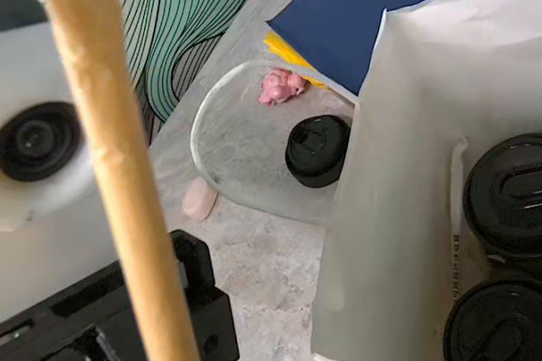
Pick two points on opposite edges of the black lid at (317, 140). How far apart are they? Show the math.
Actual span ≈ 8.6 cm
Edges: (308, 186), (323, 115)
Span in the image = √((323 − 308)² + (186 − 115)²) = 73 px
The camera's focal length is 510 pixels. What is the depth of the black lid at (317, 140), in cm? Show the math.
Depth = focal length × actual span / span in the image = 510 × 8.6 / 73 = 60.1 cm
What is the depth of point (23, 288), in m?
0.140
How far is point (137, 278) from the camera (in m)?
0.068
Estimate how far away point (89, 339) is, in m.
0.136
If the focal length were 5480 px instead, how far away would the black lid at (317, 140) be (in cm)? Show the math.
Depth = focal length × actual span / span in the image = 5480 × 8.6 / 73 = 645.6 cm
